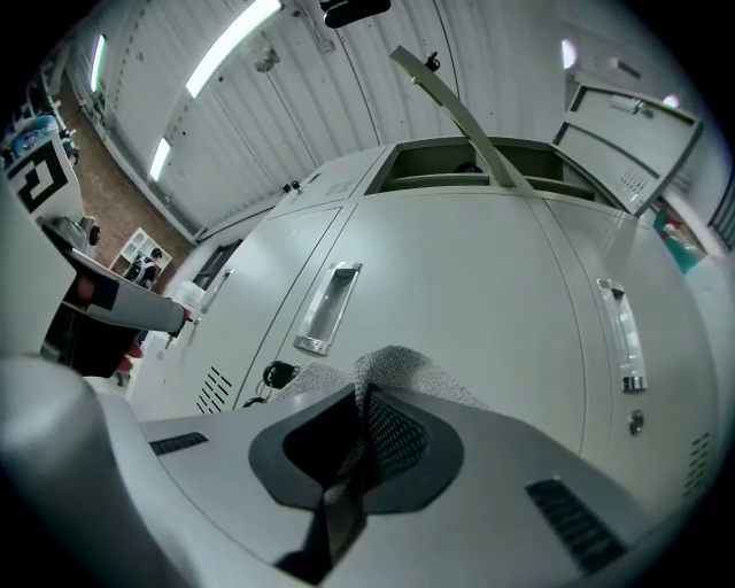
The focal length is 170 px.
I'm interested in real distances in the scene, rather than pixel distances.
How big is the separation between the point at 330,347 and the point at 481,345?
12.0 centimetres

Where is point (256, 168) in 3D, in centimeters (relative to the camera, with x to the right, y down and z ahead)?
(-137.9, -163.2, 168.1)

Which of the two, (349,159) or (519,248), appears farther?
(349,159)

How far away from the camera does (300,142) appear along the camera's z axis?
1.367m

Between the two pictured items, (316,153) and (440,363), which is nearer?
(440,363)

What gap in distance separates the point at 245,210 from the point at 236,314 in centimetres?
311.5

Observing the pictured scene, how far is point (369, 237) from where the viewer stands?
215 millimetres

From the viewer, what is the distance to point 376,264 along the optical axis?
18.3 cm

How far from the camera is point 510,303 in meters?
0.116

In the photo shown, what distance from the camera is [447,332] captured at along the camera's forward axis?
122 millimetres

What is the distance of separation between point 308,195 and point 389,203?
275 millimetres

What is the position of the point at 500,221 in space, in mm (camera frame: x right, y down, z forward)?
(158, -89, 164)

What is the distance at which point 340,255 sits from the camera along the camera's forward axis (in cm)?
21.1

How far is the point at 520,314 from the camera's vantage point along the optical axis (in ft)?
0.356

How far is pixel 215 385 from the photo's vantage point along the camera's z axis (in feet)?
0.521

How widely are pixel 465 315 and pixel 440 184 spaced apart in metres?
0.425

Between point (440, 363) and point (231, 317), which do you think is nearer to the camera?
point (440, 363)
